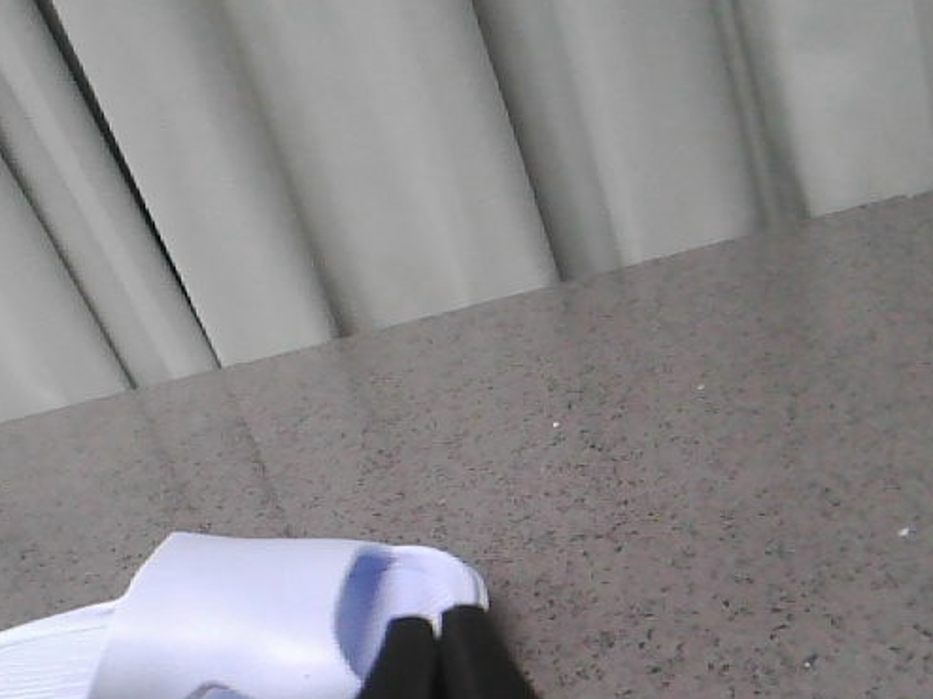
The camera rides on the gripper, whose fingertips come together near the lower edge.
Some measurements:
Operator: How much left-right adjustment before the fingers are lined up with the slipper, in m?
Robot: 0.071 m left
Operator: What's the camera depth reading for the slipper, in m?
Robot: 0.302 m
